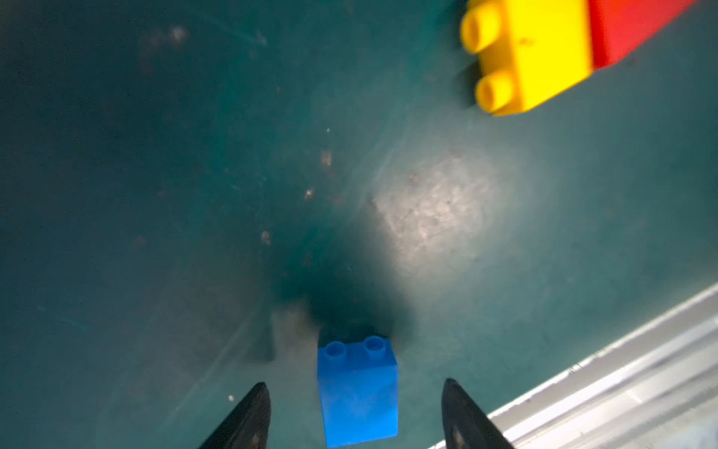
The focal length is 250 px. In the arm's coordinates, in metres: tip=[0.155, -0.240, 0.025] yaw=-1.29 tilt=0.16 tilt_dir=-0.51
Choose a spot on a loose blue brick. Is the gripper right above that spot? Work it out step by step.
Loose blue brick: pixel (359, 404)
Spot straight below the gripper: (352, 381)
Error right in the picture ≈ 0.003 m
Error up in the picture ≈ -0.011 m
Picture right, in the arm's axes = (cos(yaw), sin(yaw)) = (cos(-1.29), sin(-1.29)) = (0.277, -0.961)
Picture up, in the arm's axes = (-sin(yaw), cos(yaw)) = (0.961, 0.277)
Move = error right × picture right + error up × picture up = 0.003 × (0.277, -0.961) + (-0.011) × (0.961, 0.277) = (-0.010, -0.006) m
New position = tip + move = (0.155, -0.240) + (-0.010, -0.006) = (0.145, -0.246) m
Distance to move = √((-0.010)² + (-0.006)²) = 0.012 m
Lined up (within 0.02 m)? 0.012 < 0.02, so yes
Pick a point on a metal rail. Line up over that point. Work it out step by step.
Metal rail: pixel (622, 369)
Spot straight below the gripper: (352, 381)
Error right in the picture ≈ 0.156 m
Error up in the picture ≈ -0.033 m (measured parallel to the ground, though from here the point appears above the landing spot)
Picture right, in the arm's axes = (cos(yaw), sin(yaw)) = (cos(-1.29), sin(-1.29)) = (0.277, -0.961)
Picture up, in the arm's axes = (-sin(yaw), cos(yaw)) = (0.961, 0.277)
Move = error right × picture right + error up × picture up = 0.156 × (0.277, -0.961) + (-0.033) × (0.961, 0.277) = (0.011, -0.159) m
New position = tip + move = (0.155, -0.240) + (0.011, -0.159) = (0.166, -0.399) m
Distance to move = √(0.011² + (-0.159)²) = 0.159 m
Lined up before the move (within 0.02 m)? 0.159 ≥ 0.02, so no
